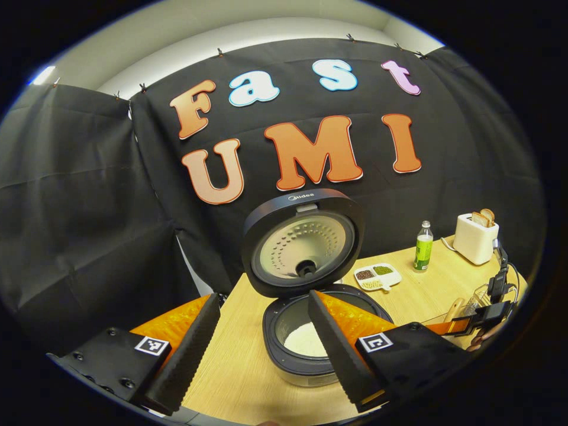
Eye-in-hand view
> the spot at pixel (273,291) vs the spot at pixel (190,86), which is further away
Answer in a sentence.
When the spot at pixel (273,291) and the spot at pixel (190,86) are compared by camera distance, the farther is the spot at pixel (190,86).
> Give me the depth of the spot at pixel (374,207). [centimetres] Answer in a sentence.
Measured from the camera, the spot at pixel (374,207) is 75.4 centimetres away.
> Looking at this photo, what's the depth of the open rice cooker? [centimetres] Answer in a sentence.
The open rice cooker is at a depth of 39.5 centimetres.
